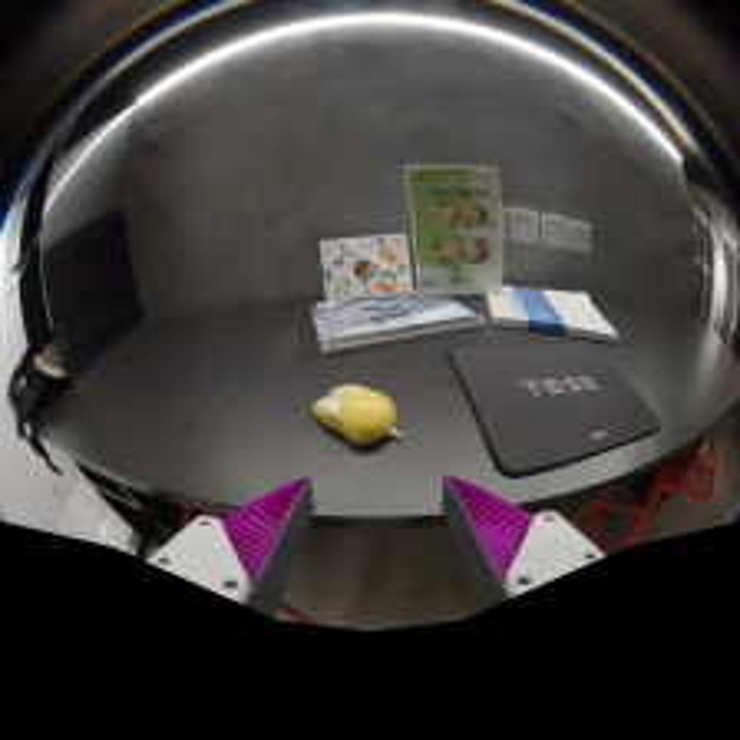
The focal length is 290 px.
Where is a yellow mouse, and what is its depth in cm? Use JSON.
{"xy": [355, 414], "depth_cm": 28.0}
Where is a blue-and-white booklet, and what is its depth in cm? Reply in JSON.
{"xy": [553, 312], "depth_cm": 52.0}
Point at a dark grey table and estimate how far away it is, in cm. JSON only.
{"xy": [199, 391], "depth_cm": 38.6}
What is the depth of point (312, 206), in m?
0.626
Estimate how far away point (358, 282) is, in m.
0.669
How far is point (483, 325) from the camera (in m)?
0.519
